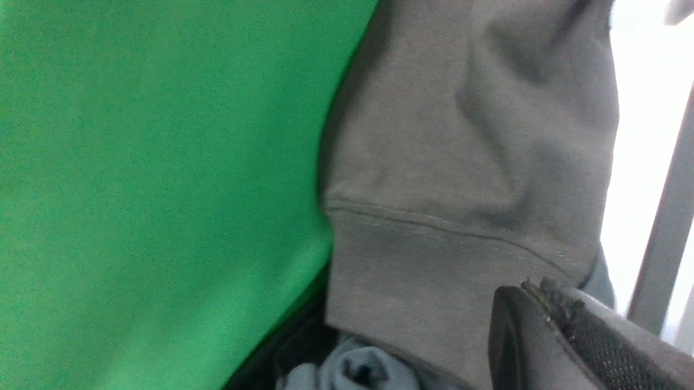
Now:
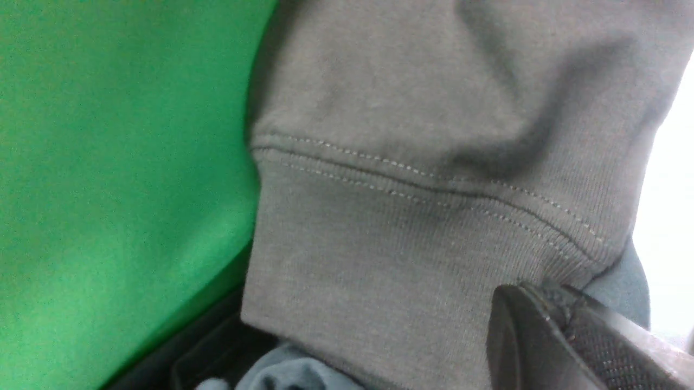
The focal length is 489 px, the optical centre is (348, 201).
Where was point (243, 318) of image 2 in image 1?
[327, 322]
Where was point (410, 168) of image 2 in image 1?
[441, 219]
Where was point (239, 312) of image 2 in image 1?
[323, 317]
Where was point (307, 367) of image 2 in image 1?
[371, 353]
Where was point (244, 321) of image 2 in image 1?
[328, 324]
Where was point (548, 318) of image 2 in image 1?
on the gripper
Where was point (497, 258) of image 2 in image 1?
[501, 276]
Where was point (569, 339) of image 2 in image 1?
on the gripper
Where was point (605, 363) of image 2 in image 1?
on the gripper
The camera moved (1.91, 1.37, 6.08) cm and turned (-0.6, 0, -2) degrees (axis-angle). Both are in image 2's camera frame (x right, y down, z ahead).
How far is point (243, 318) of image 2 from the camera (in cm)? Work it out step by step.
In image 1: (327, 322)
Lens distortion: small
Corrected for the turn = (327, 322) rotated by (0.6, 0, 2) degrees = (323, 316)
Parallax in x = 323 − 243 = 80 px
Pixels from centre = 323 − 348 = -25 px
Depth = (focal length × move right − pixels from centre × move ahead) ÷ parallax = (489 × 1.91 − (-25) × 6.08) ÷ 80 = (933.99 − (-152)) ÷ 80 = 1085.99 ÷ 80 = 13.6 cm
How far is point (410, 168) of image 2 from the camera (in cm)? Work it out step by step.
In image 1: (441, 219)
Lens distortion: small
Corrected for the turn = (441, 219) rotated by (0.6, 0, 2) degrees = (440, 217)
Parallax in y = 217 − 168 = 49 px
Pixels from centre = 217 − 201 = 16 px
Depth = (focal length × move down − pixels from centre × move ahead) ÷ parallax = (489 × 1.37 − 16 × 6.08) ÷ 49 = (669.93 − 97.28) ÷ 49 = 572.65 ÷ 49 = 11.7 cm
